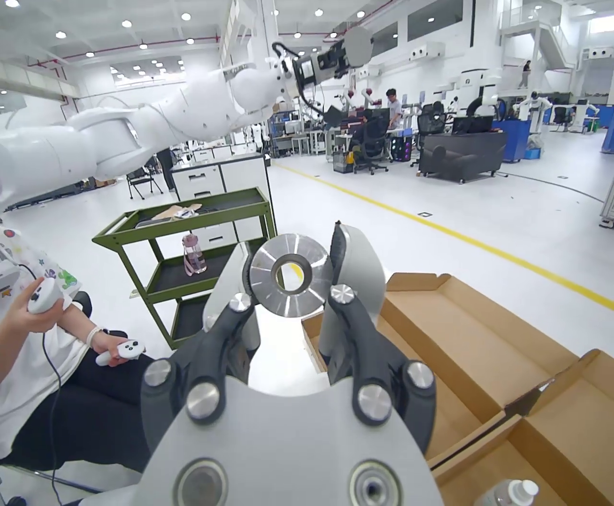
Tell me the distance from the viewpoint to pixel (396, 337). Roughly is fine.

52 centimetres.

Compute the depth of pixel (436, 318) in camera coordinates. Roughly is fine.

50 centimetres.

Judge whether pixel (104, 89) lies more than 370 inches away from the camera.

Nope.

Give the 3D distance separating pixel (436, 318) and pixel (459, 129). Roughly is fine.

364 centimetres.

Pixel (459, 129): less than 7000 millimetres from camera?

Yep.

